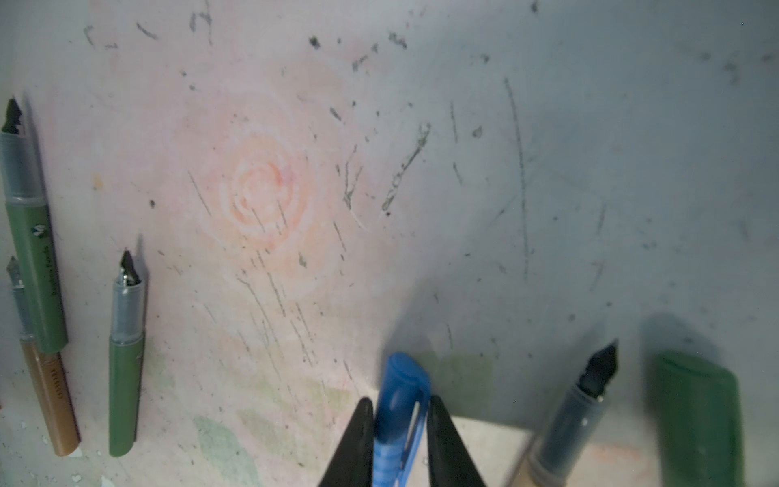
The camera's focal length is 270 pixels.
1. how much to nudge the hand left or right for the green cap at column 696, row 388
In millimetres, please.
right: 73 mm
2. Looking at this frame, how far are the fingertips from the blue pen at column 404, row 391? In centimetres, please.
~1.0 cm
